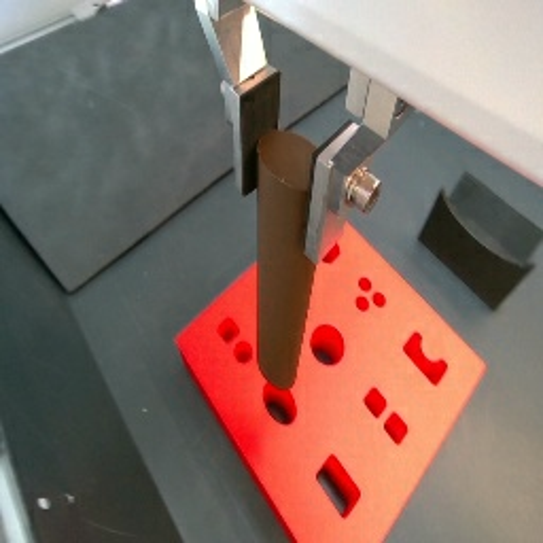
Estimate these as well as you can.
Where along the depth axis is the point at [255, 174], counting from the camera? Give it in centimetres.
Answer:
15.4
Where along the depth axis is the point at [113, 488], counting from the camera? Give it in centimetres.
Answer:
27.1
Where along the depth axis is the point at [418, 395], counting from the camera? Give it in centimetres.
Answer:
32.3
Where along the depth axis is the point at [153, 450], counting from the camera? Give it in centimetres.
Answer:
34.5
Where along the depth axis is the point at [232, 187], counting from the camera? Give it in centimetres.
Answer:
50.5
